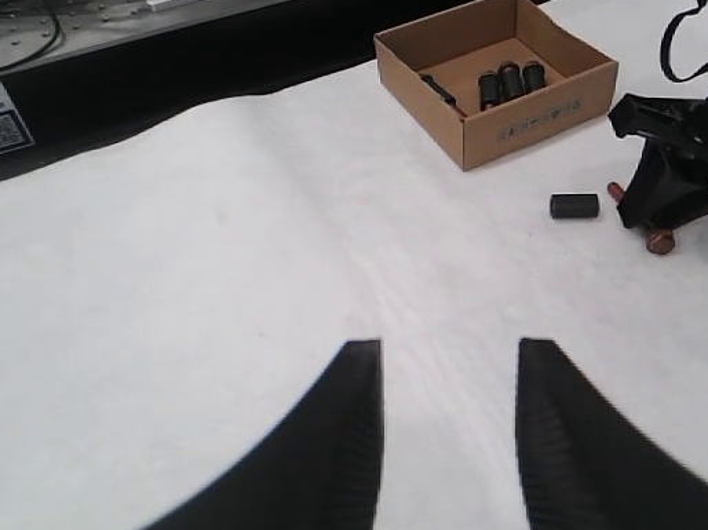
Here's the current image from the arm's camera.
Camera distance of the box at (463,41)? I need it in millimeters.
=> ~623 mm
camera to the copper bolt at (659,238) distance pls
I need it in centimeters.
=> ~45.6 cm
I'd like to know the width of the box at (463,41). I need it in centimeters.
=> ~15.6 cm
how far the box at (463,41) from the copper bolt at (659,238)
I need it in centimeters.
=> ~27.1 cm
